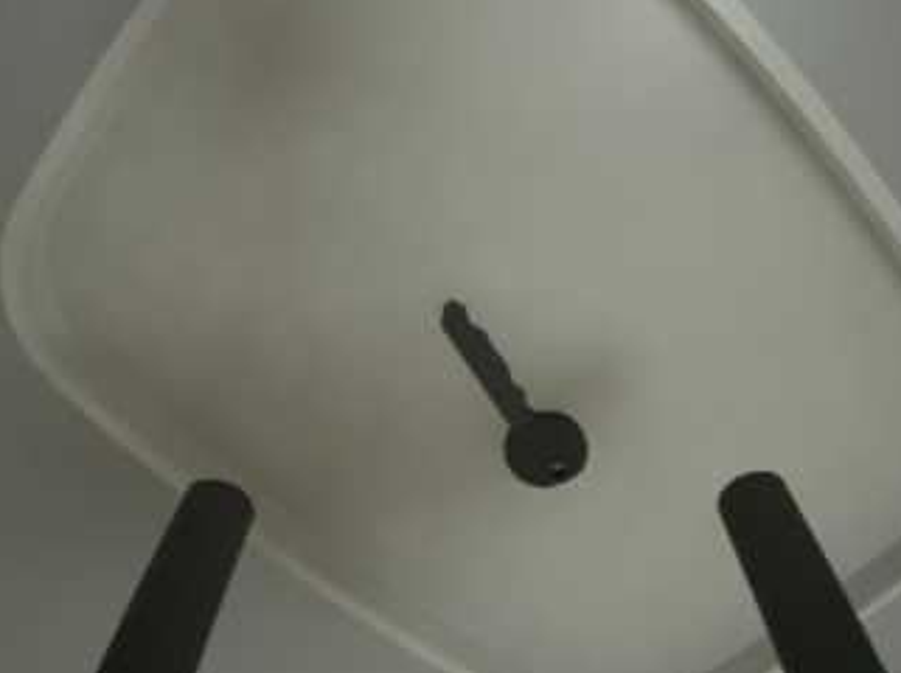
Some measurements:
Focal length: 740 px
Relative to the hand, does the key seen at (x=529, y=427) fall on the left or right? Right
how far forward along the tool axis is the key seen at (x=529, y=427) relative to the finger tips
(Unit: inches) 2.3 inches
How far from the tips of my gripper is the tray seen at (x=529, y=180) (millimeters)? 71 millimeters
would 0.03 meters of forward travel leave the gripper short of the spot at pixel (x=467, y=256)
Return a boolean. True
